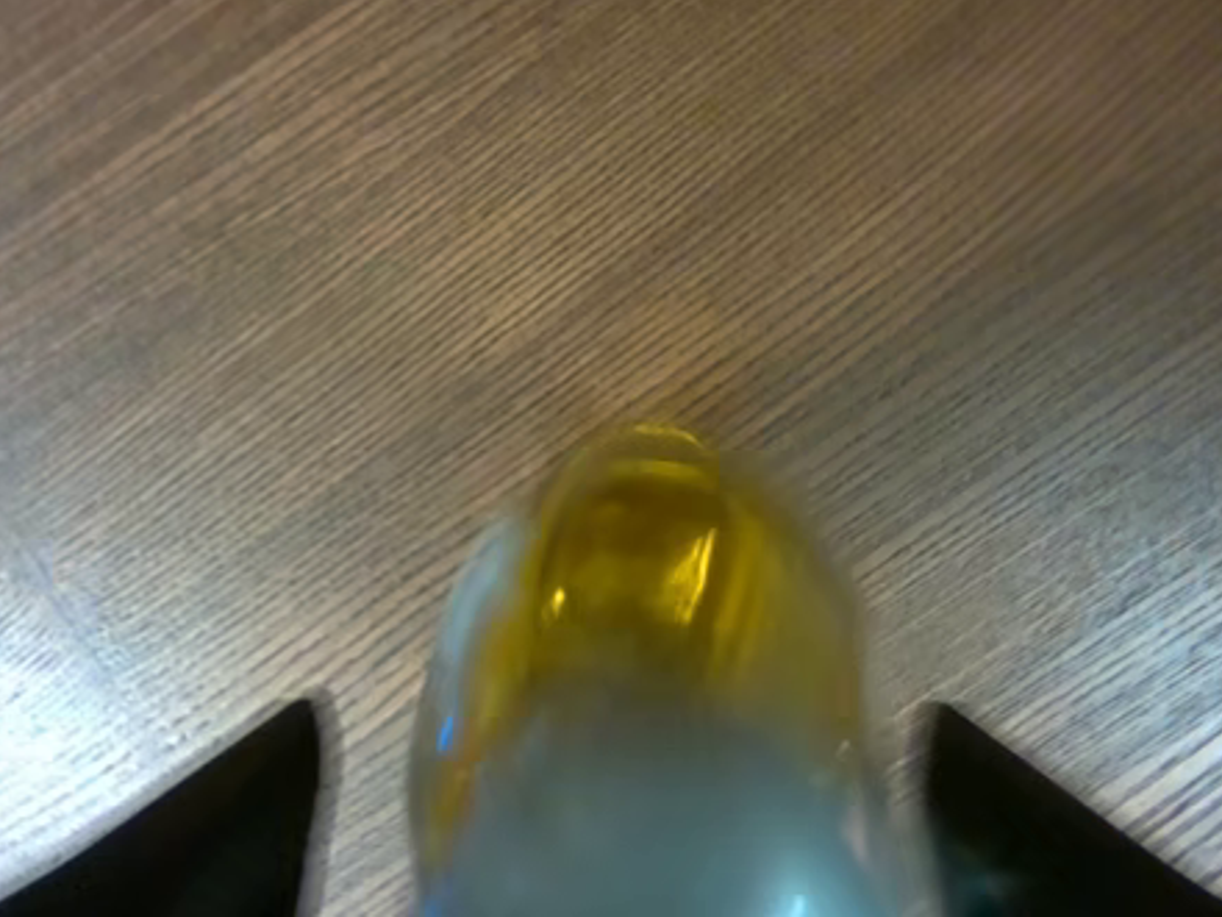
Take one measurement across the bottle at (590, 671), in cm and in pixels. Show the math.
Actual size ≈ 9.9 cm
Edge pixels: (431, 671), (859, 671)
Size in pixels = 859 - 431 = 428 px
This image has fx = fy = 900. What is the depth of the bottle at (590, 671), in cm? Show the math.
Depth = focal length · actual size / size in pixels = 900 · 9.9 / 428 = 20.8 cm
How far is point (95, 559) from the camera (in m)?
0.207
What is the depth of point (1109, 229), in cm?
21.0
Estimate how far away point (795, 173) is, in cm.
20.9
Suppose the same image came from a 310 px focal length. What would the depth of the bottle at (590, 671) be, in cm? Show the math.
Depth = focal length · actual size / size in pixels = 310 · 9.9 / 428 = 7.2 cm
